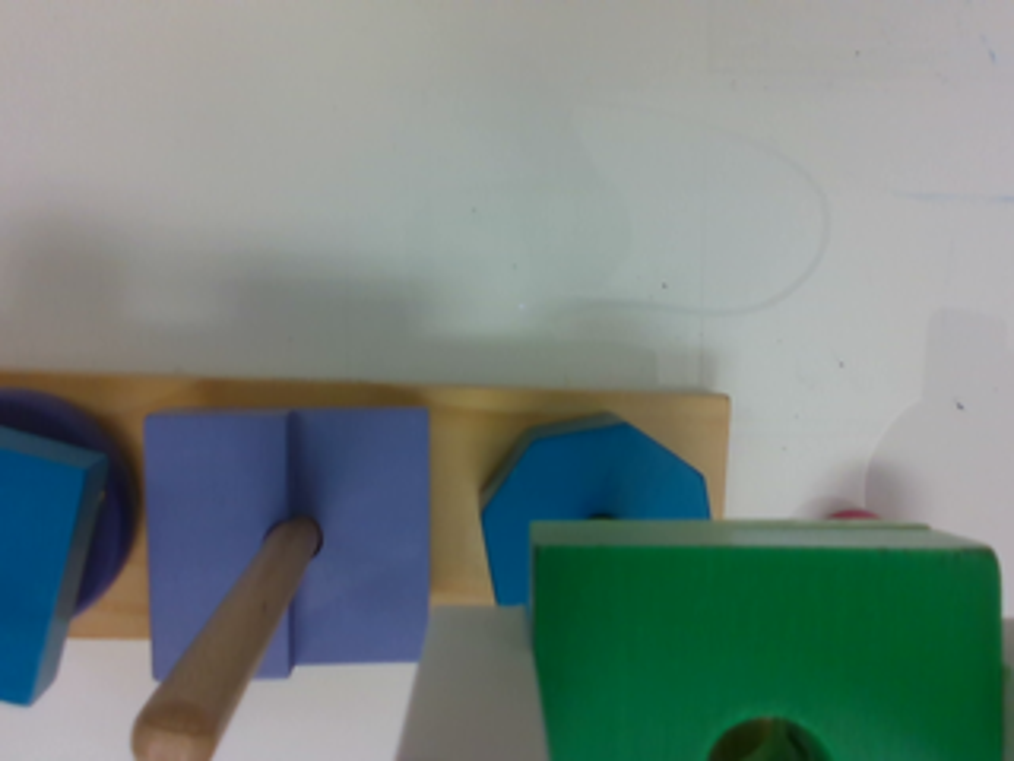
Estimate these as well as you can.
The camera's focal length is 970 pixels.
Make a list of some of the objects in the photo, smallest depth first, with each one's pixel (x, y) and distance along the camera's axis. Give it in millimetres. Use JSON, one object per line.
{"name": "blue block", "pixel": [49, 489], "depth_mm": 254}
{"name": "purple square block", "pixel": [217, 483], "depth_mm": 276}
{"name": "blue block", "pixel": [217, 483], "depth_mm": 276}
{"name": "blue block", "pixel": [359, 474], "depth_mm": 287}
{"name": "blue block", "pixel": [603, 467], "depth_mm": 289}
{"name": "purple round disc", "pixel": [39, 413], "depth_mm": 290}
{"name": "wooden peg board", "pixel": [473, 429], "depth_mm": 319}

